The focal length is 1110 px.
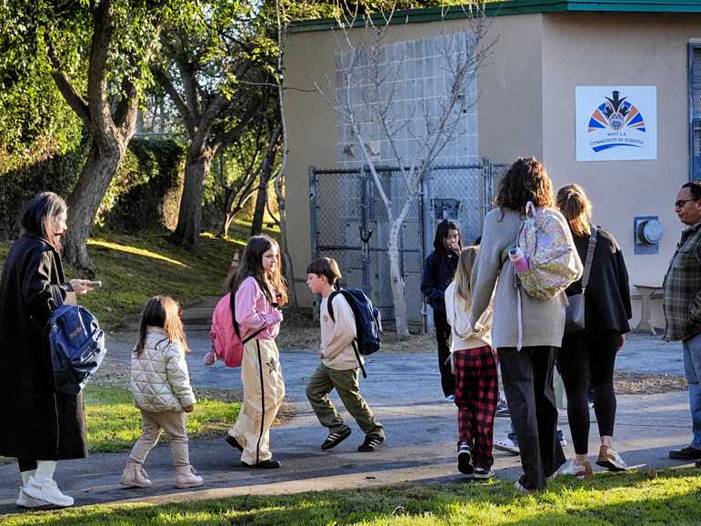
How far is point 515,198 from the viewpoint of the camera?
6.38 metres

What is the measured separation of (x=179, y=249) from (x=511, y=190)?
24.9m

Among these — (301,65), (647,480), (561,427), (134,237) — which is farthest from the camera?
(134,237)

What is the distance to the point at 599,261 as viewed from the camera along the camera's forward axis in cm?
710

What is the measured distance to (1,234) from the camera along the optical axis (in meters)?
22.4

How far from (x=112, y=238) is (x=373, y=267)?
12.9 m

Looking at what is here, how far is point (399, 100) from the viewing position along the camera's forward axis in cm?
1717

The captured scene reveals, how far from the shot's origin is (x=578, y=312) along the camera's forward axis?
6872 millimetres

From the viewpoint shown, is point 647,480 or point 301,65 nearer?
point 647,480

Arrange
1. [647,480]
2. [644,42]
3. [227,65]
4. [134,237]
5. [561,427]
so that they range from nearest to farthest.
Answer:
[647,480]
[561,427]
[644,42]
[227,65]
[134,237]

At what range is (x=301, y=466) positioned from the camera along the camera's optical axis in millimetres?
7591

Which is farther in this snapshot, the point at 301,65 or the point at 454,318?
the point at 301,65

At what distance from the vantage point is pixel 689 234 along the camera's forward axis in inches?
297

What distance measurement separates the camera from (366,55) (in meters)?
17.4

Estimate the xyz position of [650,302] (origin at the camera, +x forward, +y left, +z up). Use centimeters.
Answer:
(1556, -415, -55)

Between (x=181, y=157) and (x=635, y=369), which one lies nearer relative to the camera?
(x=635, y=369)

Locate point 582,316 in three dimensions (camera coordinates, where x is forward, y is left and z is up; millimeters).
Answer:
(6884, -1422, -326)

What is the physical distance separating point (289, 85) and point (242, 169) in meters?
20.4

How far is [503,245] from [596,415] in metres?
1.61

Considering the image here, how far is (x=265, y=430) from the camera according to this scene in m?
7.47

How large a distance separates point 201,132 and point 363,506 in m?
23.5

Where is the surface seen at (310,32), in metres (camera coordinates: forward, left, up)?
(18.82, 0.68, 3.89)

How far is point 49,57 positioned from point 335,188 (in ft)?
17.1
